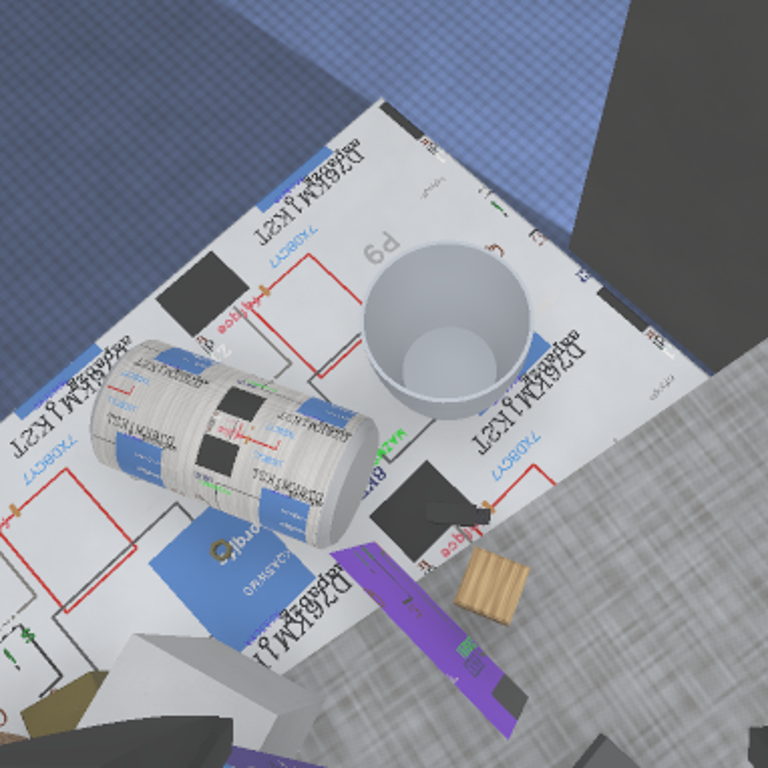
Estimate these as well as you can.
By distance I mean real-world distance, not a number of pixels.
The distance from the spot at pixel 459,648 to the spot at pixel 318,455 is 4 in.
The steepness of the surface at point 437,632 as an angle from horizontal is 73°.
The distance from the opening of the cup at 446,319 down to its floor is 3 in.
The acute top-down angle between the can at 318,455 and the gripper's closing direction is 20°.
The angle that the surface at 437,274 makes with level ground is 83°.
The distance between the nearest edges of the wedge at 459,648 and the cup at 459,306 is 3 in.
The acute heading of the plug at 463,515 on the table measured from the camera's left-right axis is 6°.
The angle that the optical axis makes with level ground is 71°.
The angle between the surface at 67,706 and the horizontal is 0°.
